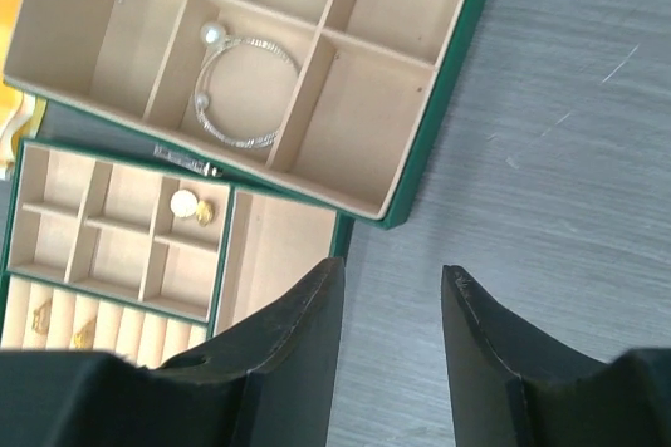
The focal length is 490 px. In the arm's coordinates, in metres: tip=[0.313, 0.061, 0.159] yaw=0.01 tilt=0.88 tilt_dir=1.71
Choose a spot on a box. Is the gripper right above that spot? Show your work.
Box: at (373, 0)
Where the gripper would land: (431, 247)
Error right in the image ≈ -0.034 m
Error up in the image ≈ 0.144 m
Image right, in the arm's axes = (cos(yaw), sin(yaw)) = (cos(0.01), sin(0.01)) = (1.000, 0.010)
Image up, in the arm's axes = (-sin(yaw), cos(yaw)) = (-0.010, 1.000)
Move = error right * image right + error up * image up = -0.034 * (1.000, 0.010) + 0.144 * (-0.010, 1.000) = (-0.035, 0.144) m
New position = tip + move = (0.313, 0.061) + (-0.035, 0.144) = (0.278, 0.205) m
Distance to move = sqrt((-0.035)^2 + 0.144^2) = 0.148 m
Lined up (within 0.02 m)? 0.148 >= 0.02, so no
